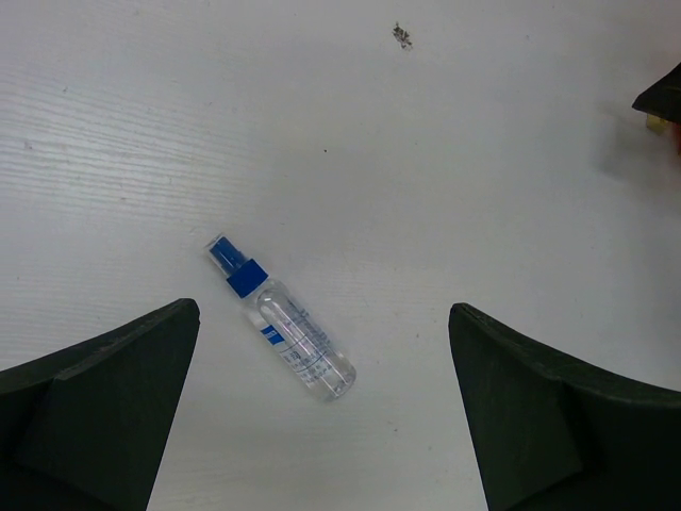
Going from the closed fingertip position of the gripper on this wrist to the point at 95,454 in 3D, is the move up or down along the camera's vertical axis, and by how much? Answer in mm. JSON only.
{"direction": "down", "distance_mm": 25}

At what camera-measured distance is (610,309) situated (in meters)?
0.407

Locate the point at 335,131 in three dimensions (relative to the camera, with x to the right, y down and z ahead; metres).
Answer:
(-0.001, -0.098, 0.312)

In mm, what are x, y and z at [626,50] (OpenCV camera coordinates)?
(311, -227, 441)

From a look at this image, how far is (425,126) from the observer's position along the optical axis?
342mm

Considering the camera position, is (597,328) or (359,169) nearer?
(359,169)

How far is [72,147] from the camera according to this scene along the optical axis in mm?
249

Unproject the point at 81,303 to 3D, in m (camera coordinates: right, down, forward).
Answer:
(-0.152, 0.025, 0.245)

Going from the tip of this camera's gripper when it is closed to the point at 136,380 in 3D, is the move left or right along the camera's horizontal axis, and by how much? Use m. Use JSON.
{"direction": "left", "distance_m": 0.046}

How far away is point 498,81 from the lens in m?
0.374

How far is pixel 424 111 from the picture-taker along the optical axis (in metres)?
0.342

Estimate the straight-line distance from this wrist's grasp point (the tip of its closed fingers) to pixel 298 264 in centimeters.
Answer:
14.8

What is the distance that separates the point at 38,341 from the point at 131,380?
17.9 centimetres

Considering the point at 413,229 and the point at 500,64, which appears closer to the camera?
the point at 413,229

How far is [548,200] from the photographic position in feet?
1.266

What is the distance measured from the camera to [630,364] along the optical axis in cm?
41.2

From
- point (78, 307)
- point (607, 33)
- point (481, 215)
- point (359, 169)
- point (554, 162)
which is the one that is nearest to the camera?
point (78, 307)

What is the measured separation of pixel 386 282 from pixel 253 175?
12.6 cm

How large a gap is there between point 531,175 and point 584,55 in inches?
6.01

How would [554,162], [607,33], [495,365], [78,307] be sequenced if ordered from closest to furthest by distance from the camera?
[495,365], [78,307], [554,162], [607,33]

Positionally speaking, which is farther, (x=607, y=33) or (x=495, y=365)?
(x=607, y=33)

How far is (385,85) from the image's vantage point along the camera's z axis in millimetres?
330

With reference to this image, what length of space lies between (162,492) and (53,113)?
240 mm

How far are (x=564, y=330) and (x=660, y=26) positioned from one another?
14.64 inches

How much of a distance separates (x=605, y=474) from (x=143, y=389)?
0.104m

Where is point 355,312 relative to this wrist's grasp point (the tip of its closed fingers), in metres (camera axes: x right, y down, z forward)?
(0.020, 0.020, 0.159)

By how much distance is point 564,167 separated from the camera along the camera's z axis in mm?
396
